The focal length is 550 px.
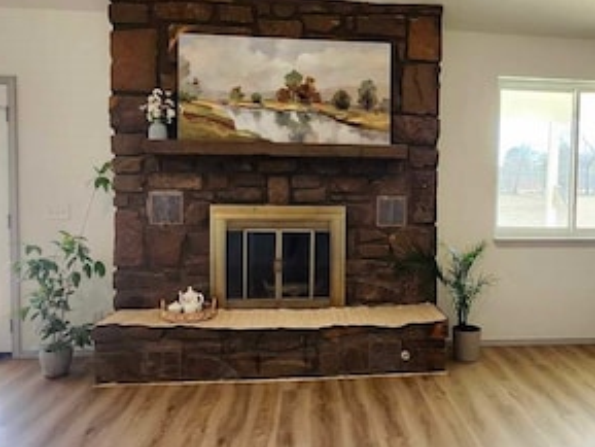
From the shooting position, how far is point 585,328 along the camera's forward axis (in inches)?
179

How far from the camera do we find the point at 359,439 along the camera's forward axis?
3037mm

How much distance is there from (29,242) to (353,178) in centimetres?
254

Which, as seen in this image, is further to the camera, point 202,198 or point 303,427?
point 202,198

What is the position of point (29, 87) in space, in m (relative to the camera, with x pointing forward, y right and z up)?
(4.39, -1.98, 1.04)

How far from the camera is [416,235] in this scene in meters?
4.38

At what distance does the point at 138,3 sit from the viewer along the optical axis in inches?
165

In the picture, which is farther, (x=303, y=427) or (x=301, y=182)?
(x=301, y=182)

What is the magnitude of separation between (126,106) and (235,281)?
61.6 inches

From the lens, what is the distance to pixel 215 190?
171 inches

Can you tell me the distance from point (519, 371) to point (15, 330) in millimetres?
3859

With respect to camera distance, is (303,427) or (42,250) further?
(42,250)

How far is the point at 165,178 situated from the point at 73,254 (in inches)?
35.1

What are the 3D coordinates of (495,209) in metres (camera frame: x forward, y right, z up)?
(4.44, 1.69, 0.12)

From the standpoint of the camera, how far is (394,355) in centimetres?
393

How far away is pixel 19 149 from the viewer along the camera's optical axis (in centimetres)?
444

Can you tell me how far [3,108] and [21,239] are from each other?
3.29 ft

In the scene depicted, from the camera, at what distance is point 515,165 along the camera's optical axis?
4.51m

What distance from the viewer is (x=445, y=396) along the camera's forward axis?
11.7ft

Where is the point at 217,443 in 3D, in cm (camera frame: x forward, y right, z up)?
(308, -40, -118)

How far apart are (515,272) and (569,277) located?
49 cm
